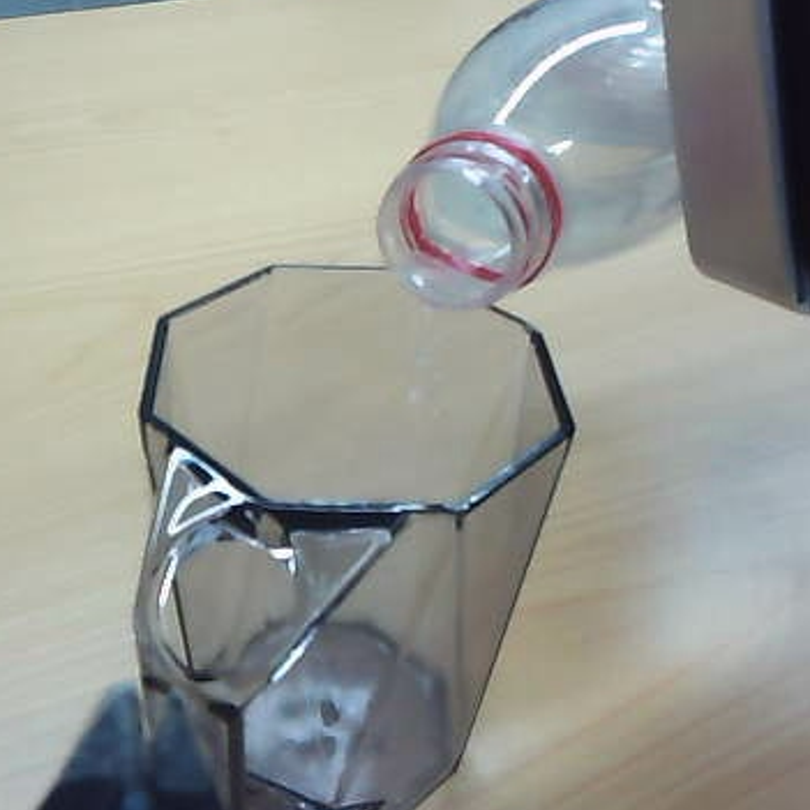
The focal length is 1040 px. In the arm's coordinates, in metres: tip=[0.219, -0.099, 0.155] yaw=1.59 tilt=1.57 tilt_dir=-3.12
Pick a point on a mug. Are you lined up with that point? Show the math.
Mug: at (358, 520)
Spot straight below the gripper: below the picture
Offset right in the picture ≈ 0.024 m
Offset up in the picture ≈ 0.063 m
Picture right, in the arm's axes = (cos(yaw), sin(yaw)) = (cos(1.59), sin(1.59)) = (-0.019, 1.000)
Picture up, in the arm's axes = (-sin(yaw), cos(yaw)) = (-1.000, -0.019)
Move = offset right × picture right + offset up × picture up = 0.024 × (-0.019, 1.000) + 0.063 × (-1.000, -0.019) = (-0.063, 0.023) m
New position = tip + move = (0.219, -0.099) + (-0.063, 0.023) = (0.156, -0.076) m
Length of the move = √((-0.063)² + 0.023²) = 0.067 m
Lined up (within 0.02 m)? 0.067 ≥ 0.02, so no
